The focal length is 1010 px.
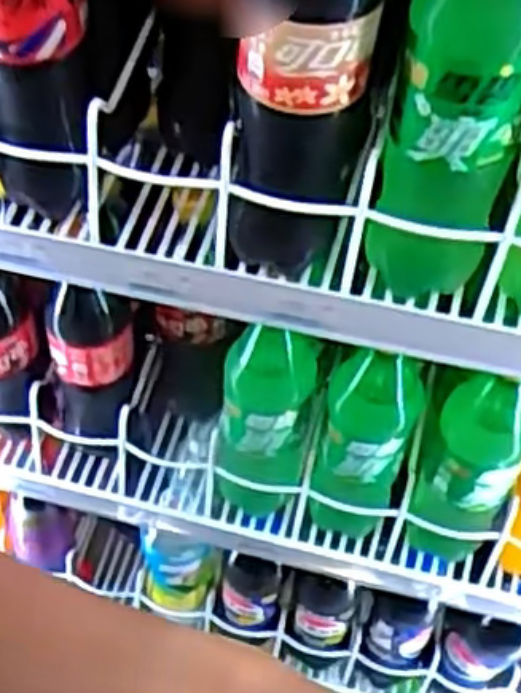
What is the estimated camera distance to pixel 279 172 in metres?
0.587

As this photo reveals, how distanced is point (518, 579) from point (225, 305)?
35.8 cm

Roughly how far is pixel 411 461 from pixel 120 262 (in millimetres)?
291

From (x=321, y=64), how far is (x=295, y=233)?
0.104m

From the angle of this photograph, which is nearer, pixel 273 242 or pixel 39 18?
pixel 39 18

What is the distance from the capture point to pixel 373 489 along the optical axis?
2.449ft

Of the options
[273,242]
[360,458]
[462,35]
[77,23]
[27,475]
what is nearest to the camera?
[462,35]

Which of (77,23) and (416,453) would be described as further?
(416,453)

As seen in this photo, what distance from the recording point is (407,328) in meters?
0.562

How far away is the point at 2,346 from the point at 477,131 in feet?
1.230

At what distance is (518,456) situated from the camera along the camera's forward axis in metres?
0.668

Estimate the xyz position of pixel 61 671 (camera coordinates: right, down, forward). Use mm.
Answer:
(-84, 138, 410)

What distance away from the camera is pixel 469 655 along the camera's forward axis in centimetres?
91.4

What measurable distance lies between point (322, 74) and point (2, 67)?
0.164 metres

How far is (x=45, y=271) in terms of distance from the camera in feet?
1.943

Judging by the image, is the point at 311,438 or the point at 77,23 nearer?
the point at 77,23

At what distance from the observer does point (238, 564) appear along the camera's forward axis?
89.0 centimetres

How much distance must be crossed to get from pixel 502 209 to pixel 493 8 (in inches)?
4.55

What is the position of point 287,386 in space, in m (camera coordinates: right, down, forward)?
(0.017, 0.028, 0.684)

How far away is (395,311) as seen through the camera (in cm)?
55.7

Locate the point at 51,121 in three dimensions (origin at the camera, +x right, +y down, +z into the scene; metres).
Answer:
(-0.112, -0.118, 0.550)

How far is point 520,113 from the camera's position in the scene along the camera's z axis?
1.588ft

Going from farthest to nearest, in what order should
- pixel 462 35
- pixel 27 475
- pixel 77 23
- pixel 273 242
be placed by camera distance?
pixel 27 475 → pixel 273 242 → pixel 77 23 → pixel 462 35
